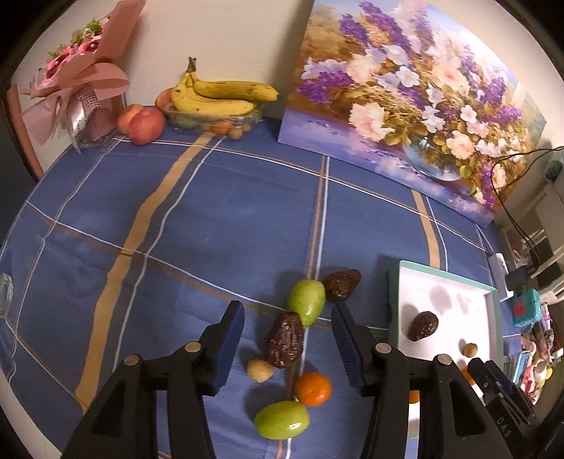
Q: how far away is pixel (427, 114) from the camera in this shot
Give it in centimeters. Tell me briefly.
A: From the lens, pixel (427, 114) is about 27.5 centimeters away.
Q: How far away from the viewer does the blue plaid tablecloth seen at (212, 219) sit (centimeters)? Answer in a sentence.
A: The camera sees the blue plaid tablecloth seen at (212, 219) at a depth of 26.4 centimeters.
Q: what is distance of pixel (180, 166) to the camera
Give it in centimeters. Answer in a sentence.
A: Seen from the camera, pixel (180, 166) lies at a depth of 30.0 centimeters.
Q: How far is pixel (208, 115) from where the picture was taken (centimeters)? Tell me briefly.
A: The range from the camera to pixel (208, 115) is 31.2 centimeters.
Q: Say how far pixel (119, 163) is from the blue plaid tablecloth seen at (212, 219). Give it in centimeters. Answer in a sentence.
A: Measured in 3D, the distance from pixel (119, 163) to the blue plaid tablecloth seen at (212, 219) is 24.1 centimeters.
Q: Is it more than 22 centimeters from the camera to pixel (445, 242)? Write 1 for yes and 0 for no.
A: 1
